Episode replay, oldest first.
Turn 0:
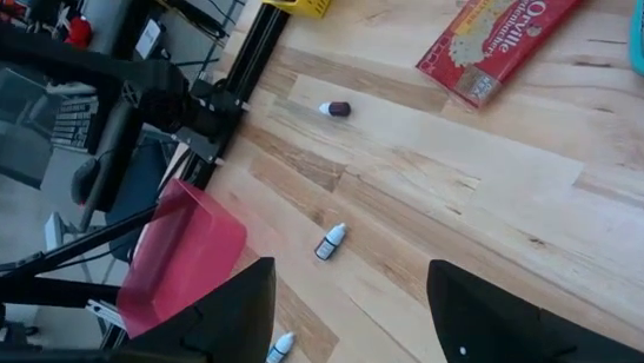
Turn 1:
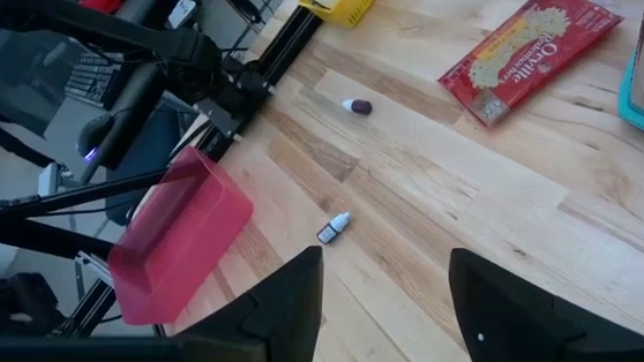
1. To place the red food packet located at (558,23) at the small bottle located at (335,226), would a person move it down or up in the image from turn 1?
down
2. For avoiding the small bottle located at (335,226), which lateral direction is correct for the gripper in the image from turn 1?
right
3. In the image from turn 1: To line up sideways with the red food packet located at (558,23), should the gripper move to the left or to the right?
right
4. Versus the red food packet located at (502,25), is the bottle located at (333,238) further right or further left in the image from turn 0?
left
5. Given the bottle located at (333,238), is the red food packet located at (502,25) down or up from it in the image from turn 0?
up
